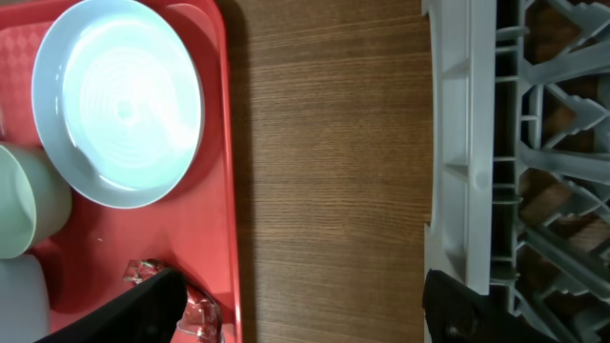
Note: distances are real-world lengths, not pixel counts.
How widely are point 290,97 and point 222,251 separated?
6.12 inches

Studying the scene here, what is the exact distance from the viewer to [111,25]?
0.279 m

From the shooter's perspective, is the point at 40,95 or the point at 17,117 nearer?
the point at 40,95

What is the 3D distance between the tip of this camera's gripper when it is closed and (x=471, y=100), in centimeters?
10.4

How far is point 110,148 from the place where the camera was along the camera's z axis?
0.304 metres

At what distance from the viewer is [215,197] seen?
285mm

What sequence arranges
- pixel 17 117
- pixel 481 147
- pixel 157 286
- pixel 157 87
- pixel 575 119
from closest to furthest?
pixel 157 286 < pixel 481 147 < pixel 575 119 < pixel 157 87 < pixel 17 117

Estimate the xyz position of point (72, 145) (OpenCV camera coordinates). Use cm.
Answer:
(-23.2, -2.6, 31.1)

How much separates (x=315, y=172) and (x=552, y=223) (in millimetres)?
174

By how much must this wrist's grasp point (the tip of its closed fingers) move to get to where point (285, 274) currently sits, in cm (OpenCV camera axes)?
(-1.5, 6.0, 18.6)

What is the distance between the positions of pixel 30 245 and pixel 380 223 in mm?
319

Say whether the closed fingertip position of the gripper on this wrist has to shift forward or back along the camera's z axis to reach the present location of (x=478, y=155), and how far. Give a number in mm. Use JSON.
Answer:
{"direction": "forward", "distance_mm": 39}

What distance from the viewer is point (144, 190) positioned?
295 mm

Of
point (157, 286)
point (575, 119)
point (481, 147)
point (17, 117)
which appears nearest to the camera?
point (157, 286)

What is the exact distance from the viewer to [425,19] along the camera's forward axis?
0.729 ft

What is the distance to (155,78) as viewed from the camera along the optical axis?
27.9 centimetres

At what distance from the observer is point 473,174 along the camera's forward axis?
13.5cm

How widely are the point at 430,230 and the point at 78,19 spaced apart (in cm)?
34.8

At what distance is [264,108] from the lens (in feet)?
0.860

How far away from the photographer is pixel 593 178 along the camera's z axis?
143 mm

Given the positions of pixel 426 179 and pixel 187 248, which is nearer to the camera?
pixel 426 179

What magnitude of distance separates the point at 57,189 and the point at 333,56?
0.959 feet

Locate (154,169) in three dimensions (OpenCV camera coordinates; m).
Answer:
(-0.140, -0.001, 0.293)

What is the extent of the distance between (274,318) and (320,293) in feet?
0.177

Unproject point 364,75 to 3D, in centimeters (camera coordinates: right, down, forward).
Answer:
(4.8, -7.3, 23.8)

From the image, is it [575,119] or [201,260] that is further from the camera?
[201,260]

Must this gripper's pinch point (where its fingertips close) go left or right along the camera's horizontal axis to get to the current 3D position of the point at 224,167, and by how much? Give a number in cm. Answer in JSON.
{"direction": "left", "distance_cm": 6.9}
